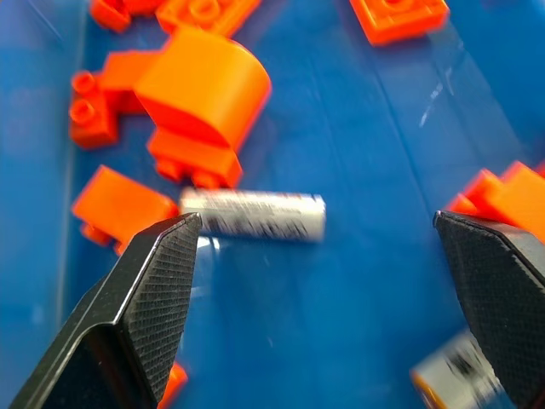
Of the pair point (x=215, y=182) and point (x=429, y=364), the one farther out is point (x=215, y=182).
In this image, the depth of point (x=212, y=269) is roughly 12.1cm.
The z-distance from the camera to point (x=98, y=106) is 13.7cm.
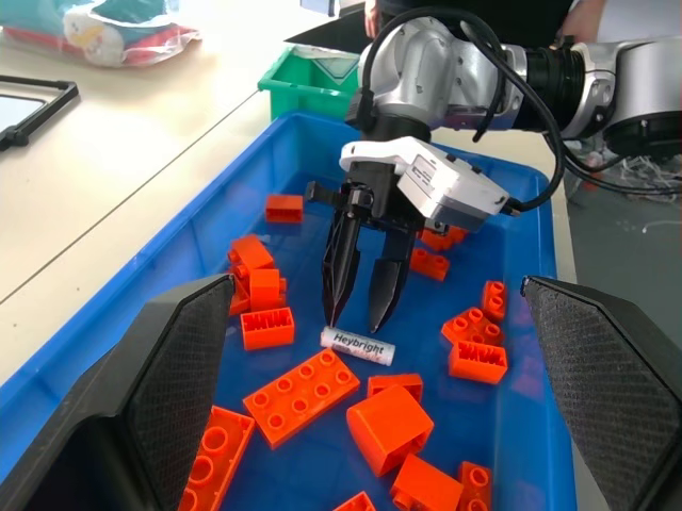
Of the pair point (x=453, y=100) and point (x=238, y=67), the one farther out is point (x=238, y=67).
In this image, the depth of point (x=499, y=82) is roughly 26.3cm.
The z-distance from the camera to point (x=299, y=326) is 26.8cm.
